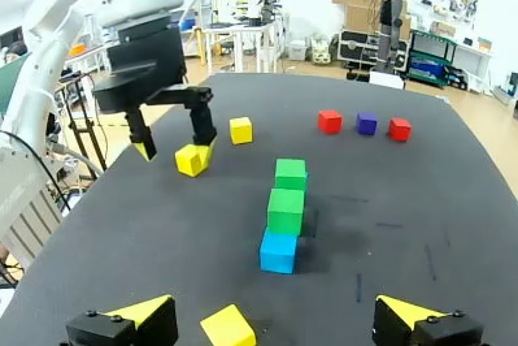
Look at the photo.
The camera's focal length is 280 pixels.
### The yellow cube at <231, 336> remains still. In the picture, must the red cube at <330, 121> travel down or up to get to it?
down

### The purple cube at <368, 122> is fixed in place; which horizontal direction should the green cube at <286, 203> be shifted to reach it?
right

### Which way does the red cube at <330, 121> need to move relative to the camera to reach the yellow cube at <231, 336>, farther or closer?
closer

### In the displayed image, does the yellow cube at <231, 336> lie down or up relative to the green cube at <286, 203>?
down

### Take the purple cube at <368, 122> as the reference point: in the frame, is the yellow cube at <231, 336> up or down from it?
down

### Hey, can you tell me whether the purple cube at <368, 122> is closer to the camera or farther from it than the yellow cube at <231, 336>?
farther

